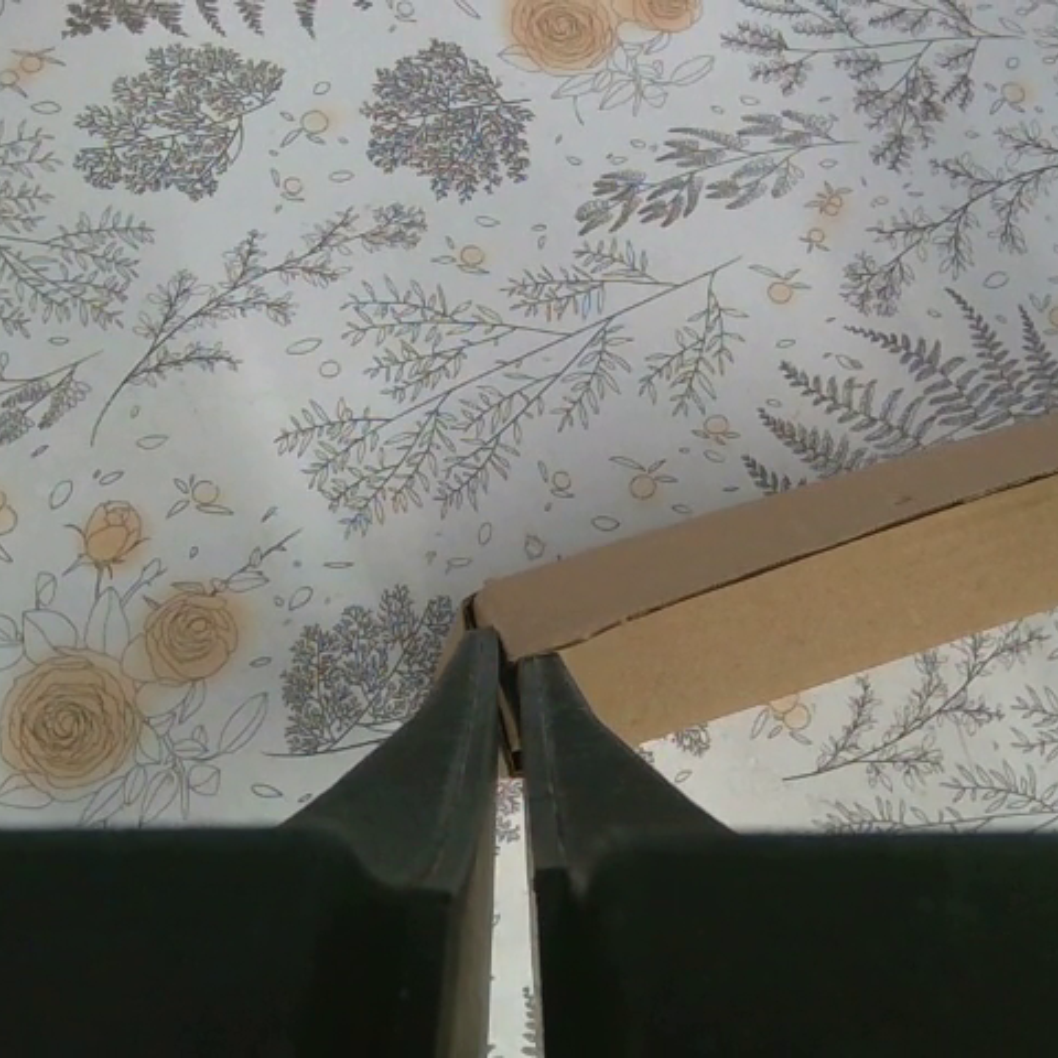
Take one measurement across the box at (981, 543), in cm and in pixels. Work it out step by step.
True span ≈ 3.5 cm
Endpoints: (949, 443), (1005, 619)
Apparent span = √((1005 − 949)² + (619 − 443)²) = 185 px
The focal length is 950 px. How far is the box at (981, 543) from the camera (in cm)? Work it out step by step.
Depth = focal length × true span / apparent span = 950 × 3.5 / 185 = 18.0 cm
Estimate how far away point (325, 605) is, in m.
0.287
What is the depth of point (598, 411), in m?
0.311
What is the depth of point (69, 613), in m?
0.277
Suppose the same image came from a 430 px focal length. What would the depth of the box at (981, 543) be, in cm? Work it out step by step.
Depth = focal length × true span / apparent span = 430 × 3.5 / 185 = 8.1 cm
